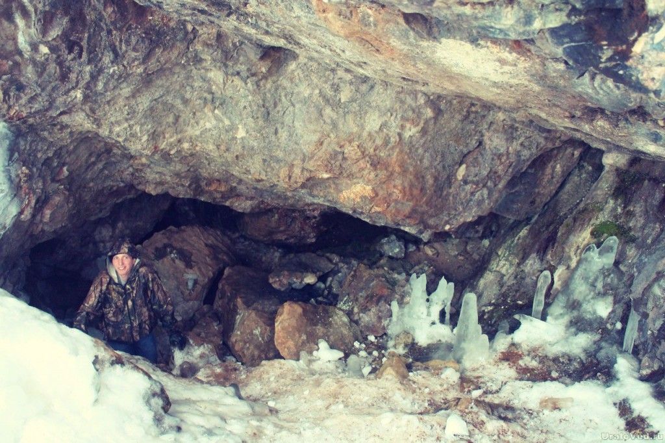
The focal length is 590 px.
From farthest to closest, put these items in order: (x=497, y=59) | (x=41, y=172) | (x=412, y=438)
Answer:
(x=41, y=172) > (x=412, y=438) > (x=497, y=59)

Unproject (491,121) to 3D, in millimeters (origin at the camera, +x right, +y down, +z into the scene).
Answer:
(1190, -749, 4371)

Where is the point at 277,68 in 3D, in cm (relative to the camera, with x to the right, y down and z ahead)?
(-40, -111, 426)

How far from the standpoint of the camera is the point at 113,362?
3.62 metres

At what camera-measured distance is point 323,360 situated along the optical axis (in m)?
4.95

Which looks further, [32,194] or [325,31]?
[32,194]

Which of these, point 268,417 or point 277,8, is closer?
point 277,8

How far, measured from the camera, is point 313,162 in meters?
4.60

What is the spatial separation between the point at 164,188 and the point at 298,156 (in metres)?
1.56

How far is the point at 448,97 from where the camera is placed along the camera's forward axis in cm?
419

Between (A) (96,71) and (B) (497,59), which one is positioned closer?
(B) (497,59)

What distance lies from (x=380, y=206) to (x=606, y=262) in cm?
178

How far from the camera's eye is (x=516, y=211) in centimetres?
520

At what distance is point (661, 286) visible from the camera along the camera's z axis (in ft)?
13.0

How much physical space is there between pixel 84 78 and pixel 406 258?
353 centimetres

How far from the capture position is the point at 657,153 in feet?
11.2

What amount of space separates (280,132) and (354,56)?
115cm

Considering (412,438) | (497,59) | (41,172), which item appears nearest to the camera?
(497,59)

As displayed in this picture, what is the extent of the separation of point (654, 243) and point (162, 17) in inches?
150

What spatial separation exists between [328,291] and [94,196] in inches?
96.3

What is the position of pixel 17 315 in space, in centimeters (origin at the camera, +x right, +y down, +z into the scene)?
(-199, 59, 369)

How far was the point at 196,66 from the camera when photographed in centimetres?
427

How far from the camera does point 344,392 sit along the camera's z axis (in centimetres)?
432
